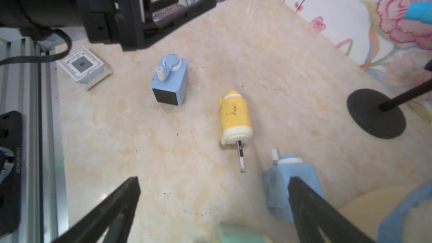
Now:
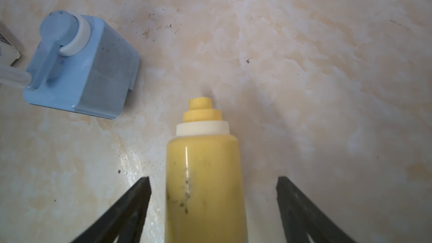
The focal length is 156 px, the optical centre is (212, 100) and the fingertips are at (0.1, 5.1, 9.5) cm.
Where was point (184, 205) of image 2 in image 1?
[234, 113]
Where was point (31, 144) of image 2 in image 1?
[118, 120]
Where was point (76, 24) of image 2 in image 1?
[179, 59]
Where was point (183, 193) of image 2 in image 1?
[233, 110]
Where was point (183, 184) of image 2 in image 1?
[233, 107]
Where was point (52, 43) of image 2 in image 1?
[171, 65]
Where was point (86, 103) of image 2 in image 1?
[179, 90]
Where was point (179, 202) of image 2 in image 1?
[232, 113]
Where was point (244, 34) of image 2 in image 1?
[240, 75]
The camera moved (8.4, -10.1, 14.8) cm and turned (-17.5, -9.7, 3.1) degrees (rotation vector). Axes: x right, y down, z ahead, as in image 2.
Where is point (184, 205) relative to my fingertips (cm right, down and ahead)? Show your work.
Match in image 1: (234, 113)
Lens distortion: small
Without the rotation = (234, 113) rotated by (17.5, 9.7, -3.1) degrees = (262, 62)
Disparity in y = 62 - 205 = -143 px
Pixels from centre = 62 - 100 = -38 px
Depth = (focal length * move down - pixels from centre * move ahead) / disparity = (156 * (-10.1) - (-38) * 14.8) / (-143) = (-1575.6 - (-562.4)) / (-143) = -1013.2 / (-143) = 7.1 cm
Right of the camera ≈ -1.3 cm
Down from the camera ≈ 4.5 cm
From the fingertips = (right, down, depth) - fingertips = (-1.3, 4.5, 7.1) - (0.1, 5.1, 9.5) = (-1.4, -0.6, -2.4) cm
Between the fingers? maybe
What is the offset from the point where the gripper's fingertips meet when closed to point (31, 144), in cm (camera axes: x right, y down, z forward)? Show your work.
Match in image 1: (118, 120)
Lens distortion: small
Without the rotation = (118, 120) rotated by (17.5, 9.7, -3.1) degrees = (151, 76)
Disparity in x = 151 - 31 = 120 px
Pixels from centre = 151 - 212 = -61 px
Depth = (focal length * move right - pixels from centre * move ahead) / disparity = (156 * 8.4 - (-61) * 14.8) / 120 = (1310.4 - (-902.8)) / 120 = 2213.2 / 120 = 18.4 cm
Right of the camera ≈ -21.5 cm
Down from the camera ≈ 4.9 cm
From the fingertips = (right, down, depth) - fingertips = (-21.5, 4.9, 18.4) - (0.1, 5.1, 9.5) = (-21.6, -0.2, 8.9) cm
Between the fingers? no
